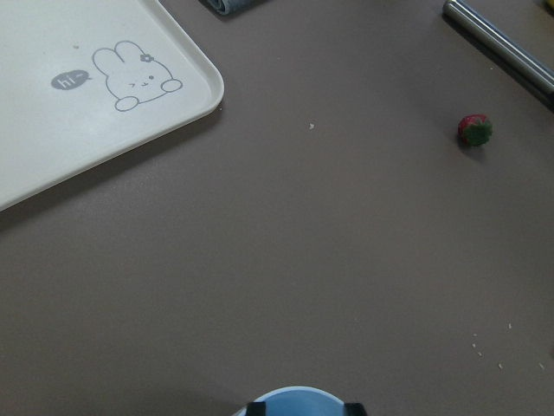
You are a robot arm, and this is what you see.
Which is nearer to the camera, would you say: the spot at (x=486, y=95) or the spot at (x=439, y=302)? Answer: spot at (x=439, y=302)
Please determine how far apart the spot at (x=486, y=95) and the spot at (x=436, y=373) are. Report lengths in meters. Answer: 0.331
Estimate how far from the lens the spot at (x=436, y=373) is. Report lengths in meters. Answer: 0.297
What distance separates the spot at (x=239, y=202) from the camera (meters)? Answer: 0.308
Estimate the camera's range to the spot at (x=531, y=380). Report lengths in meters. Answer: 0.319
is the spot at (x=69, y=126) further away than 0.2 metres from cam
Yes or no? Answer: Yes
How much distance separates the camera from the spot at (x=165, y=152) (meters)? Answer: 0.308
